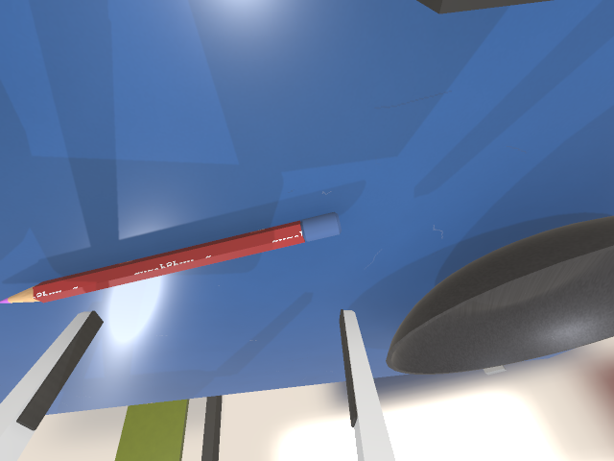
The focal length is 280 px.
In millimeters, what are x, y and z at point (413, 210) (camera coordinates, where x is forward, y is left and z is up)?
(108, -41, 8)

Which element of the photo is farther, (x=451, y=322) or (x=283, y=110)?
(x=451, y=322)

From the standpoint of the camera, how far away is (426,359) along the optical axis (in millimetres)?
197

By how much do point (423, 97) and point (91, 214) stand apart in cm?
10.5

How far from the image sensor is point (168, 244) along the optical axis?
0.104 meters

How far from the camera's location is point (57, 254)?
0.101 metres

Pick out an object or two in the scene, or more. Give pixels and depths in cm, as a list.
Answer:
- pencil (182, 259): 10.2 cm
- bowl (516, 308): 19.7 cm

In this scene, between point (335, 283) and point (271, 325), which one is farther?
point (271, 325)

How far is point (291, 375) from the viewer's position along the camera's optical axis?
27.9cm

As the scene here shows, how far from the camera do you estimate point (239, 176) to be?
85 millimetres

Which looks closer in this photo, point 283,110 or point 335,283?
point 283,110

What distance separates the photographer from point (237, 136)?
0.245 ft

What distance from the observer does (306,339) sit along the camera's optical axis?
0.205m

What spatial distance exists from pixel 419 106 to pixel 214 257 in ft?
0.270

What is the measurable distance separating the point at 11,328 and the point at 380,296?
192 mm

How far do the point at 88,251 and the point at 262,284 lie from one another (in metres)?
0.070

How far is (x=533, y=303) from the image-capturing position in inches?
7.59

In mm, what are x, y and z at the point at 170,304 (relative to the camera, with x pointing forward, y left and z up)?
(140, 69, -37)
